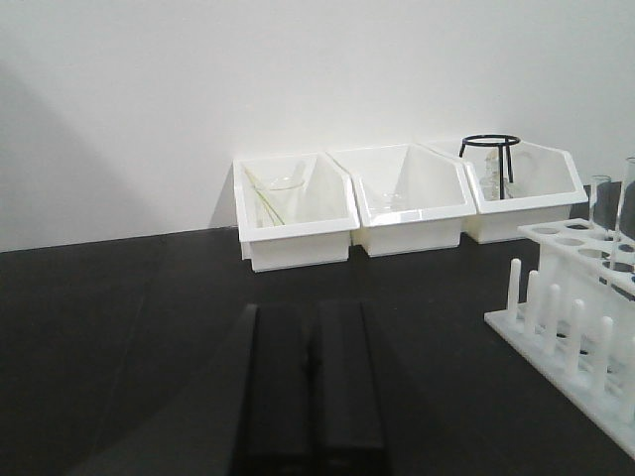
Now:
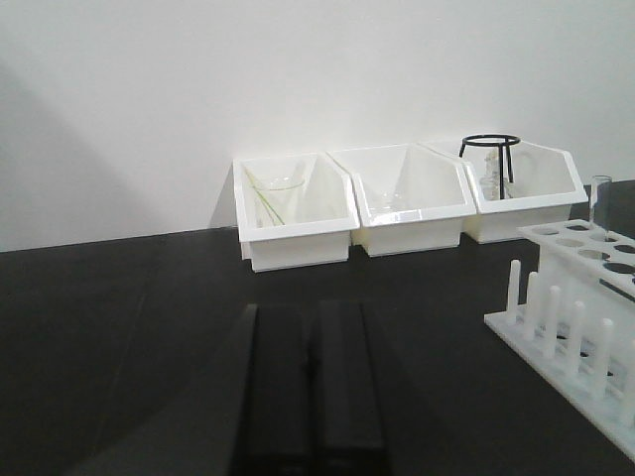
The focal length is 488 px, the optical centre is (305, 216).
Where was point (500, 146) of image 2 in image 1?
[500, 146]
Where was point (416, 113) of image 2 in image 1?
[416, 113]
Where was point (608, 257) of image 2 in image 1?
[608, 256]
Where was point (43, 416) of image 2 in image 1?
[43, 414]
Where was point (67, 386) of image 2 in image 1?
[68, 385]
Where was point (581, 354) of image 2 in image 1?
[581, 352]
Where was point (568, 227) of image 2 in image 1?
[568, 226]
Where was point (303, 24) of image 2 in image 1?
[303, 24]
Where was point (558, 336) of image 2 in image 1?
[558, 334]
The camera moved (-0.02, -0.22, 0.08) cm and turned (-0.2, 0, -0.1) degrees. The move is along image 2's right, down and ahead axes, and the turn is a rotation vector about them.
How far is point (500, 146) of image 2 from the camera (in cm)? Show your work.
In image 1: (500, 146)
Lens distortion: small
Without the rotation = (500, 146) rotated by (0.2, 0, 0.1) degrees = (500, 145)
Parallax in y = 145 − 146 = -1 px, too small to triangulate
Depth ≈ 69.7 cm
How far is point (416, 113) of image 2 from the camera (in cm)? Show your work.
In image 1: (416, 113)
Lens distortion: small
Without the rotation = (416, 113) rotated by (0.2, 0, 0.1) degrees = (416, 111)
Parallax in y = 111 − 113 = -2 px, too small to triangulate
Depth ≈ 84.1 cm
